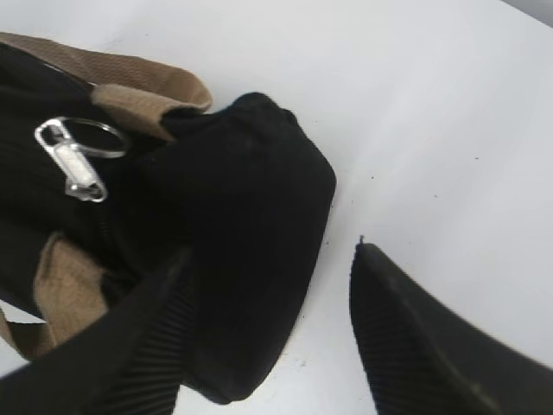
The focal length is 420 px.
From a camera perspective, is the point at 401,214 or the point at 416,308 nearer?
the point at 416,308

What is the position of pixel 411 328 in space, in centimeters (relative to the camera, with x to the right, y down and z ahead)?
(2.4, 2.5, 7.8)

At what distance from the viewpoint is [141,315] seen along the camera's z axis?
83mm

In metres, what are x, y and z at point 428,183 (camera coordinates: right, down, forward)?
(0.107, -0.006, 0.304)

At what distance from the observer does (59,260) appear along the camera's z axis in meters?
0.142

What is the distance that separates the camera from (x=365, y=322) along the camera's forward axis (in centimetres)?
10.6

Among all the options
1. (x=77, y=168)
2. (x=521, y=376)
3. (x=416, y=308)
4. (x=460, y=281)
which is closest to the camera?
(x=521, y=376)

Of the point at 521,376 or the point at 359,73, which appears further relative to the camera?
the point at 359,73

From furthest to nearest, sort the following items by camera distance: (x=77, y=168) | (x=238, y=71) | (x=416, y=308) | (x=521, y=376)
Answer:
(x=238, y=71)
(x=77, y=168)
(x=416, y=308)
(x=521, y=376)

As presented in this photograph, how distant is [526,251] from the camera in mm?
289

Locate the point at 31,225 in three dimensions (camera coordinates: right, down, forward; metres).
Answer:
(-0.084, 0.011, 0.145)

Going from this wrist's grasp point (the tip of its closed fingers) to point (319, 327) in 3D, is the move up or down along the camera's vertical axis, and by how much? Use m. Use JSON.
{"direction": "down", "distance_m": 0.069}

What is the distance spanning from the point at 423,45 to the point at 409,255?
6.21 inches

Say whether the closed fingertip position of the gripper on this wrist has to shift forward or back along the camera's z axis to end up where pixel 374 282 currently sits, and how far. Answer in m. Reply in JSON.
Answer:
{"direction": "back", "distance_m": 0.024}

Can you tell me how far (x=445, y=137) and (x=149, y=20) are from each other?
0.255 m

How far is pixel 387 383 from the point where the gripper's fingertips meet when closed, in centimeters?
4.1

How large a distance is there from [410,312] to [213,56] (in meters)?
0.300

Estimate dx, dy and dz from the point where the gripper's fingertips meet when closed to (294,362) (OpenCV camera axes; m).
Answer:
(0.012, 0.092, 0.172)

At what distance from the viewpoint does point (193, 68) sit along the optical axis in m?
0.341

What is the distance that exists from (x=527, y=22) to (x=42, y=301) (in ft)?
1.159

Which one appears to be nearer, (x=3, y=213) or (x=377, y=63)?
(x=3, y=213)

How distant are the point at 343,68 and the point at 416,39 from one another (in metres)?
0.059

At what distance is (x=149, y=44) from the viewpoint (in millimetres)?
351

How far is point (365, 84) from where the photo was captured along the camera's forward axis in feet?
1.054

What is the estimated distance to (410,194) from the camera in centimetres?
30.4

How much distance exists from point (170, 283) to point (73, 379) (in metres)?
0.033

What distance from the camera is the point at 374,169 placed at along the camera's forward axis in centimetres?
31.1
